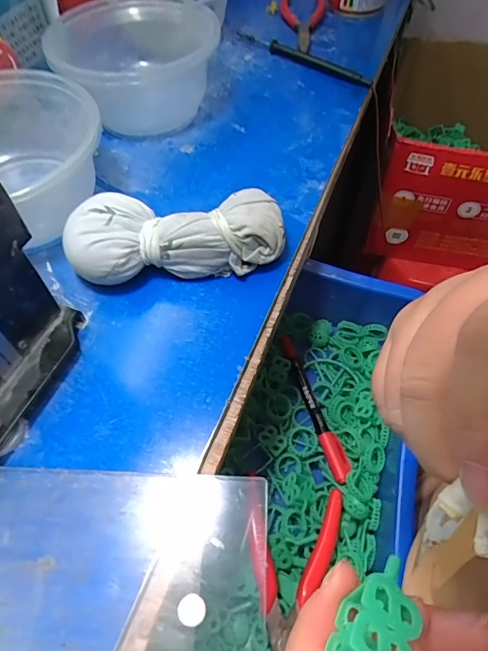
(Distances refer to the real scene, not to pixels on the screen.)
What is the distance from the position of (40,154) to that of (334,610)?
0.353 m

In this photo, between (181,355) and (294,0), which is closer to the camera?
(181,355)

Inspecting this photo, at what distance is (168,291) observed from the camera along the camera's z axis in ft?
0.937

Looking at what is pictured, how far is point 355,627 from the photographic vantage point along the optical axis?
11.5 cm

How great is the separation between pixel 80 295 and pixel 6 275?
7.4 centimetres

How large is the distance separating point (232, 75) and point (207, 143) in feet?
0.350

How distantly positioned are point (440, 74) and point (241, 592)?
70.8cm

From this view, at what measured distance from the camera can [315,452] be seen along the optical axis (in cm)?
36.5

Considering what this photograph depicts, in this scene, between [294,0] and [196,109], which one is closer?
[196,109]

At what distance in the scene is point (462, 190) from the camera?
21.04 inches

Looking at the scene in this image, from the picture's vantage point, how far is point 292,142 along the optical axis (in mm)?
365

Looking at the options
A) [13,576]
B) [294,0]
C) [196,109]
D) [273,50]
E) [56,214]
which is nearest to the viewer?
[13,576]

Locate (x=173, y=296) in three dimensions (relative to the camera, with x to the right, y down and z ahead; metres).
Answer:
(-0.046, -0.019, 0.284)

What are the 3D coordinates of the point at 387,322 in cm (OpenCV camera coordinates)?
(13.3, -0.3, 40.4)

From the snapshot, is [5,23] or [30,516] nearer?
[30,516]

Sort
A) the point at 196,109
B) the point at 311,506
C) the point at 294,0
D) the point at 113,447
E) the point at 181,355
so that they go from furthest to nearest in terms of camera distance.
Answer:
1. the point at 294,0
2. the point at 196,109
3. the point at 311,506
4. the point at 181,355
5. the point at 113,447

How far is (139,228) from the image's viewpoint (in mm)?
268

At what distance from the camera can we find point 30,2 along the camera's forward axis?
350mm

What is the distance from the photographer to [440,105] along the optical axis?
704 mm

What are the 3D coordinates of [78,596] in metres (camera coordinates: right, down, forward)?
(-0.073, 0.119, 0.191)

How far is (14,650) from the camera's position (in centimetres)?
18.1

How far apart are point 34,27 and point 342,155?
0.904 feet

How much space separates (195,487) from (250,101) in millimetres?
342
